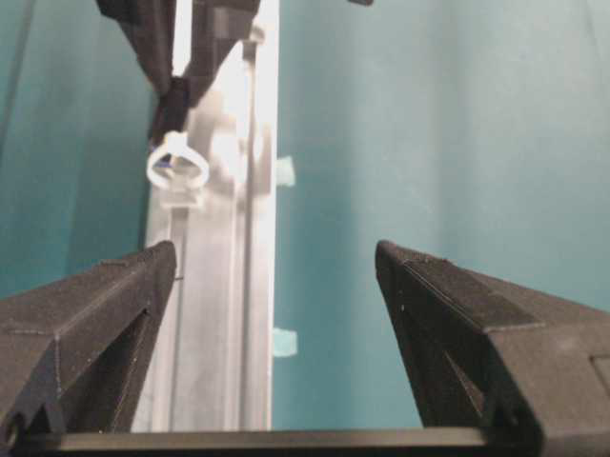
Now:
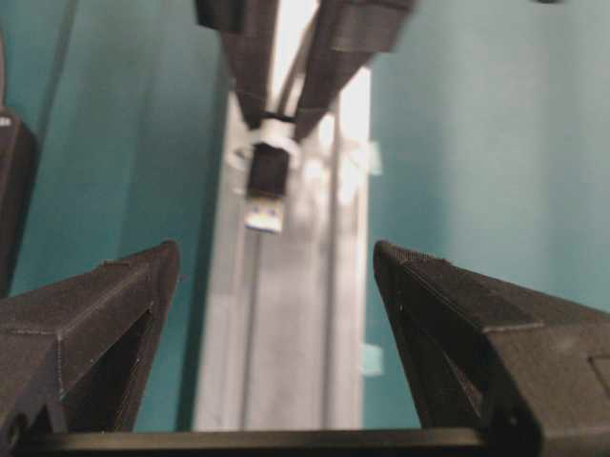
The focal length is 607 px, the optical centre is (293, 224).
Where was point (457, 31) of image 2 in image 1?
[361, 56]
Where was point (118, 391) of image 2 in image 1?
on the gripper
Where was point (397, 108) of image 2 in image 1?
[308, 125]
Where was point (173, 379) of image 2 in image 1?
hidden
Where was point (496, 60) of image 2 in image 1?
[394, 80]
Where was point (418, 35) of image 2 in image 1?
[326, 61]
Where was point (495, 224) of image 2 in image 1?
[393, 221]
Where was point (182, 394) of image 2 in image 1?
hidden
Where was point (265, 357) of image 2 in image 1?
[190, 343]
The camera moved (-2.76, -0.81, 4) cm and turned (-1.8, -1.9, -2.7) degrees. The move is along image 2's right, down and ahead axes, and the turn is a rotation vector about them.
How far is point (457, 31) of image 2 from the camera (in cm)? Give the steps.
Same point in image 1: (361, 56)
Lens distortion: small
With the camera's turn undone = (361, 56) rotated by (1.8, 1.9, 2.7) degrees = (391, 38)
Parallax in x = 391 - 457 = -66 px
Pixels from centre = 391 - 293 = 98 px
Depth = (focal length × move right - pixels from centre × move ahead) / parallax = (607 × (-2.76) - 98 × 4) / (-66) = (-1675.32 - 392) / (-66) = -2067.32 / (-66) = 31.3 cm
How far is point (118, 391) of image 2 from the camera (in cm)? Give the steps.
Same point in image 1: it moves with the camera, so can't triangulate
Depth by eye ≈ 12.0 cm
